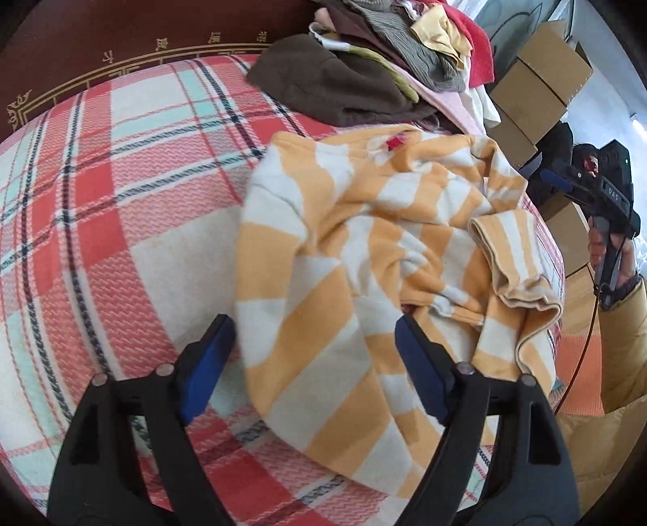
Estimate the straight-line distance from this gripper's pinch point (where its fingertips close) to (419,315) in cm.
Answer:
6.9

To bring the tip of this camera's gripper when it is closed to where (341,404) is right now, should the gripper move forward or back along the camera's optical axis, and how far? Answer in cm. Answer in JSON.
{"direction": "back", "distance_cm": 3.5}

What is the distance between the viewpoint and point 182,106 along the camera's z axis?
16.4 centimetres

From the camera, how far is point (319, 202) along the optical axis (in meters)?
0.135

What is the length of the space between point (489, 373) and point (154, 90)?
0.382 metres

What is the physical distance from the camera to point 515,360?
14.4cm

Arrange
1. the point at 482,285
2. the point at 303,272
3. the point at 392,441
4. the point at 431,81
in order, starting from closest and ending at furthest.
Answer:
the point at 392,441 < the point at 303,272 < the point at 482,285 < the point at 431,81

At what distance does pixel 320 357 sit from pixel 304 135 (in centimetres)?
17.0

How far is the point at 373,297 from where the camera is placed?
13.2cm

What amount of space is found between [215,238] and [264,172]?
43 mm

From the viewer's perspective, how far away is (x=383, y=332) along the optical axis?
0.121 metres

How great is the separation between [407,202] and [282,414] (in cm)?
15.0

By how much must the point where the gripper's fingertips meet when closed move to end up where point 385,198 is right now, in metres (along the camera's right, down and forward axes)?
(0.047, -0.074, 0.029)

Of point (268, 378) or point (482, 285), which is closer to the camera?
point (268, 378)

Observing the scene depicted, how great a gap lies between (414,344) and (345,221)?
0.297ft

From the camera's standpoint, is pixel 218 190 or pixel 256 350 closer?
pixel 256 350

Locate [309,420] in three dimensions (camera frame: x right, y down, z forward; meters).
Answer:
(-0.002, 0.071, 0.092)

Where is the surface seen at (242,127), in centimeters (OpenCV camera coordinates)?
(-5.7, -10.3, 17.3)

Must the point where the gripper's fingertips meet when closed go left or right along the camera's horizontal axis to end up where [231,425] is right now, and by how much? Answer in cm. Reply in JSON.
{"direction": "left", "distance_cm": 3.7}

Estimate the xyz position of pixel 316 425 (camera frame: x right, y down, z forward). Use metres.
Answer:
(0.000, 0.073, 0.091)

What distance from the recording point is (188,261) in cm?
11.4

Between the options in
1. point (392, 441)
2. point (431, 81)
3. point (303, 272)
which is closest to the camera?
point (392, 441)

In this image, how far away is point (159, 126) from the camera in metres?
0.147

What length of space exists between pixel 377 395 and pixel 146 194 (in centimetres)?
16.3

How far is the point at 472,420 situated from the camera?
0.047 metres

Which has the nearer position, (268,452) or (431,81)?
(268,452)

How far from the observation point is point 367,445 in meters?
0.084
